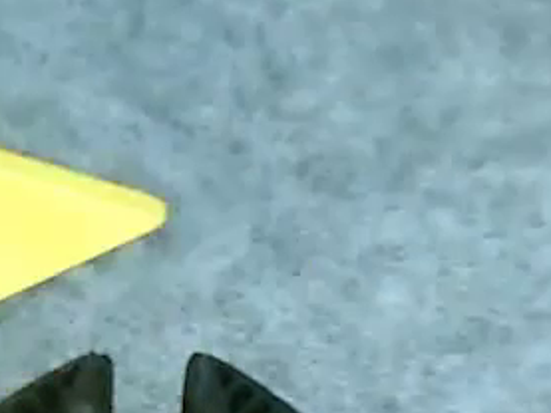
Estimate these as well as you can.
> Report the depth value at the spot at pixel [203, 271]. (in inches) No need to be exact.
6 in.
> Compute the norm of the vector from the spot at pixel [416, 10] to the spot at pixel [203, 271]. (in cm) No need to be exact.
5 cm.
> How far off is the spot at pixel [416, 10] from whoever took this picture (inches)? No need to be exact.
5 in.
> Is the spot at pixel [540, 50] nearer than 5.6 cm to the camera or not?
No.
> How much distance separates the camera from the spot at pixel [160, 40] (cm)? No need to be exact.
13 cm.
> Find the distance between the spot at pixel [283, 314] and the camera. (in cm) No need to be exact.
15 cm.
